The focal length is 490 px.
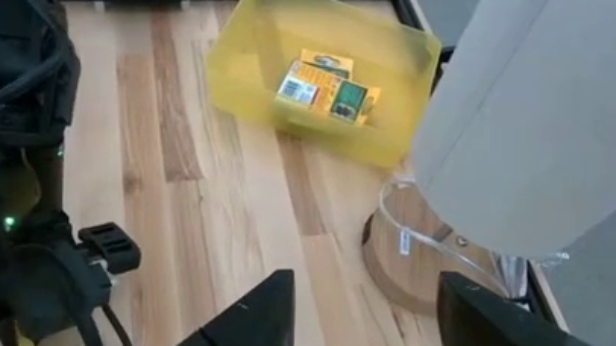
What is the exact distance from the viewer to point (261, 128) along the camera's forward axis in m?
0.599

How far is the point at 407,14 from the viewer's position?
2.429ft

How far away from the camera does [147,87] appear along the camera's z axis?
0.602 m

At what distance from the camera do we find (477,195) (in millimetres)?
325

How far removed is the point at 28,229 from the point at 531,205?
1.118ft

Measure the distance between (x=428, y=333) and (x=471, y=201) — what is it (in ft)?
0.719

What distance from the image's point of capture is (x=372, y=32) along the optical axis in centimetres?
66.3

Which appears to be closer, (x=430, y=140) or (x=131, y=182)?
(x=430, y=140)

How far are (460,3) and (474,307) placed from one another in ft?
7.739

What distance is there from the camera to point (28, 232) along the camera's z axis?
13.74 inches

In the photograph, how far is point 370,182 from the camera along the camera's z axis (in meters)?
0.584

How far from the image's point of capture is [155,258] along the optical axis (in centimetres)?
48.6

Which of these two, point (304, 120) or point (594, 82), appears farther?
point (304, 120)

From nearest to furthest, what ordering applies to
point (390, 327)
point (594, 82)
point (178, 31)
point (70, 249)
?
point (594, 82)
point (70, 249)
point (390, 327)
point (178, 31)

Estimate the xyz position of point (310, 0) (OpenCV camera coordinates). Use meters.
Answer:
(0.003, -0.226, 0.663)

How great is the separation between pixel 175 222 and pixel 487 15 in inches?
14.17

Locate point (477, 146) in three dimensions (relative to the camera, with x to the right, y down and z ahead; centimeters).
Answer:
(10.7, -1.6, 30.8)

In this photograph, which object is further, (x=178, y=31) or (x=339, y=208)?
(x=178, y=31)

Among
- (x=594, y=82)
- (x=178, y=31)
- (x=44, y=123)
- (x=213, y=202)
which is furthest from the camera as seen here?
(x=178, y=31)

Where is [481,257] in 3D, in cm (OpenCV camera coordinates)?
(18.4, 8.9, 50.9)

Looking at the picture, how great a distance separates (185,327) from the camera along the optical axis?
45.5 cm

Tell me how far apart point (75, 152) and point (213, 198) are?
0.156m

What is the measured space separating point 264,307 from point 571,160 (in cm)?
23.8
